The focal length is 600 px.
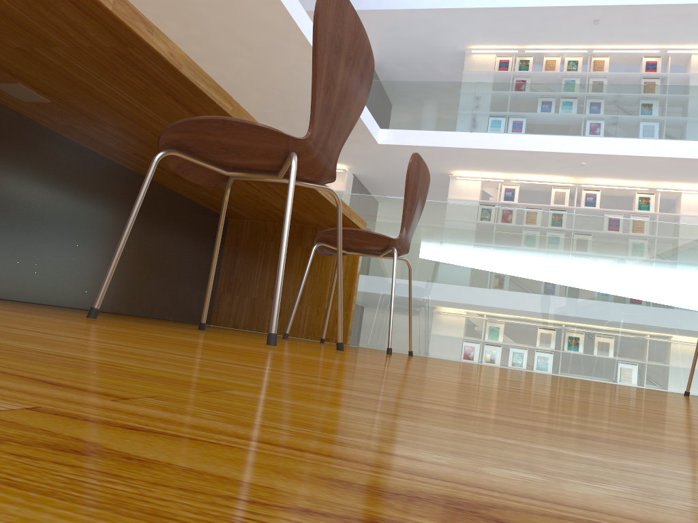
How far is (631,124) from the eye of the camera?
7.62 meters

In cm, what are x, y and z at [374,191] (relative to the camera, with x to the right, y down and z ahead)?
(46, -128, 1097)

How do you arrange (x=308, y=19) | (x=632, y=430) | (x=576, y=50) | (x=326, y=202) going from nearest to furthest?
(x=632, y=430) < (x=326, y=202) < (x=308, y=19) < (x=576, y=50)

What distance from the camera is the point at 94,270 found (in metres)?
2.20

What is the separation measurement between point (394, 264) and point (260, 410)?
183 centimetres

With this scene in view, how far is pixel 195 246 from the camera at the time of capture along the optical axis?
2.85 meters

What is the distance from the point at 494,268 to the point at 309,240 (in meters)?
0.91

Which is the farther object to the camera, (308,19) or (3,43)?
(308,19)

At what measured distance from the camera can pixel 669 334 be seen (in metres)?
2.71

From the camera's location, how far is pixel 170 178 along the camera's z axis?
2396 mm

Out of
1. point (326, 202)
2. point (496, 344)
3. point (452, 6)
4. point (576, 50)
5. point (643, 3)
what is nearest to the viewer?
point (326, 202)

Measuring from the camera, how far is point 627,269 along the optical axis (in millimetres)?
2790

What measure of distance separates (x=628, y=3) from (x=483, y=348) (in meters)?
6.83

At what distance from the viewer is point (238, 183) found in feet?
7.62

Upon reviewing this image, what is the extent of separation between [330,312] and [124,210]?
3.50ft

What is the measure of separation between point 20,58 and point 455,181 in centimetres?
822

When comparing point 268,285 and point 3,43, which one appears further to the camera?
point 268,285

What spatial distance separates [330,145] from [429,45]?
29.2 feet

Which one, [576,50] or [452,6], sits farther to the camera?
[576,50]

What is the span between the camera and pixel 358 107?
54.5 inches

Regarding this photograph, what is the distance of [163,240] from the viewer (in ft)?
8.52

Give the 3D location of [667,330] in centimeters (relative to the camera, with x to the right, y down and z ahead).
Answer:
(143, 31, 272)

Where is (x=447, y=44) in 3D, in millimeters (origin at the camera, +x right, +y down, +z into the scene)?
(1532, -3377, 9404)
